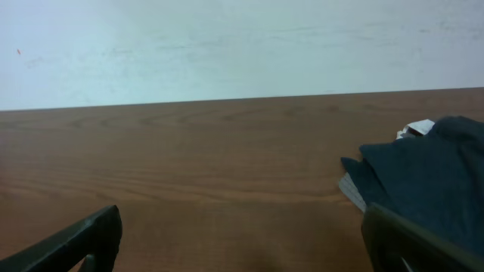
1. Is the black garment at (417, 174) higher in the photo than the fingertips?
Yes.
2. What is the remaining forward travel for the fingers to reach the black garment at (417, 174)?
Still 17.5 cm.
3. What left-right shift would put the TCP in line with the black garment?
21.2 cm right.
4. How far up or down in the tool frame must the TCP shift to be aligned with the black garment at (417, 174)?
It's 9.3 cm down in the gripper's frame.
